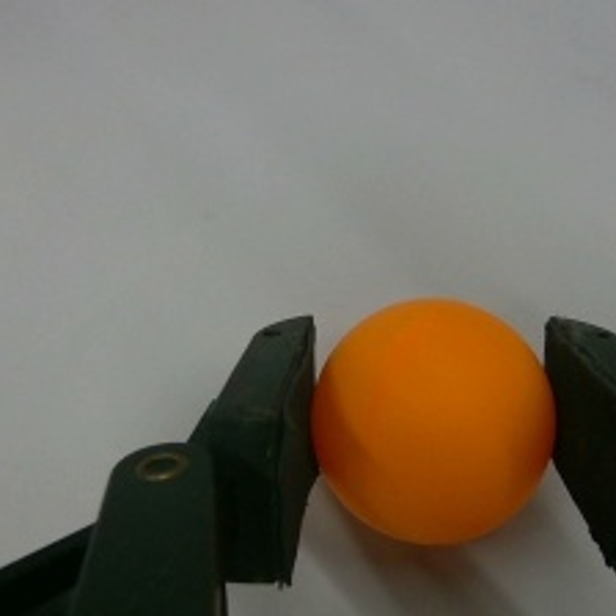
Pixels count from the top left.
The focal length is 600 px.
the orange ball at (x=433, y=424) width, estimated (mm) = 34
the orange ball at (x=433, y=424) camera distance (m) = 0.08
